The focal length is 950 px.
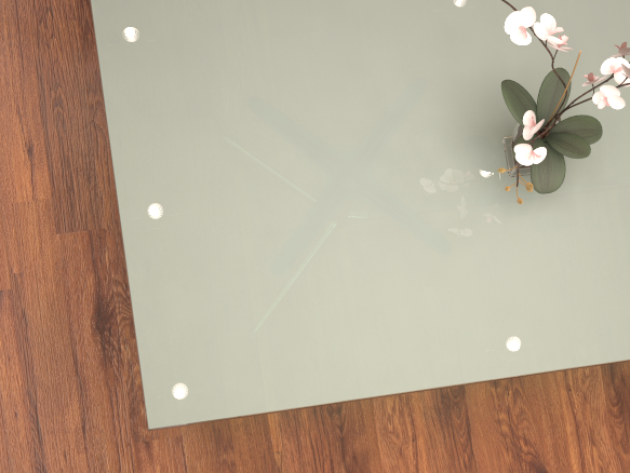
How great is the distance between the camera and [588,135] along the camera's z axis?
6.11 ft

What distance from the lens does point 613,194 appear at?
6.63 feet

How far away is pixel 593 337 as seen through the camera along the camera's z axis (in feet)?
6.43

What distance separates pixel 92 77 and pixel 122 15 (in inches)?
23.3

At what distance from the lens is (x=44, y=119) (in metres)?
2.60

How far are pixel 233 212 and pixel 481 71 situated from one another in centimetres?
60

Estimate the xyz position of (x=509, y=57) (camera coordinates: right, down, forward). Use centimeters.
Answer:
(41, -38, 207)

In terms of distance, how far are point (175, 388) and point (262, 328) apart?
0.69ft

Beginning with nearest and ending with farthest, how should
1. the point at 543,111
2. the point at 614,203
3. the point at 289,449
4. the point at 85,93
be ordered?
1. the point at 543,111
2. the point at 614,203
3. the point at 289,449
4. the point at 85,93

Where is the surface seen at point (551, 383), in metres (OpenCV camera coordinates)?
(0.63, 0.39, 2.50)

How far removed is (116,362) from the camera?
8.12 feet

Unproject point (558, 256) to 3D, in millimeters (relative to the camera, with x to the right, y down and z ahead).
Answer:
(511, 41, 1992)

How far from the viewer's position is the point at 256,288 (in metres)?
1.96

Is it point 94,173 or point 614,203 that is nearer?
point 614,203

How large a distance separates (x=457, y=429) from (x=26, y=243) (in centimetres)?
122

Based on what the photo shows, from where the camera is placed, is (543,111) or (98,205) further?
(98,205)

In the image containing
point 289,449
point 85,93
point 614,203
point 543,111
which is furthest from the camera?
point 85,93

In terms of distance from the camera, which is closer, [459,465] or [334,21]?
[334,21]

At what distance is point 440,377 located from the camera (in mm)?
1933

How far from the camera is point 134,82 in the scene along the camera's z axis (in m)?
2.03

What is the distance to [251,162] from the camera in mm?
2010

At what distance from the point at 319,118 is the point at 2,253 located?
991 millimetres

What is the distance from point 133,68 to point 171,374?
2.07 ft
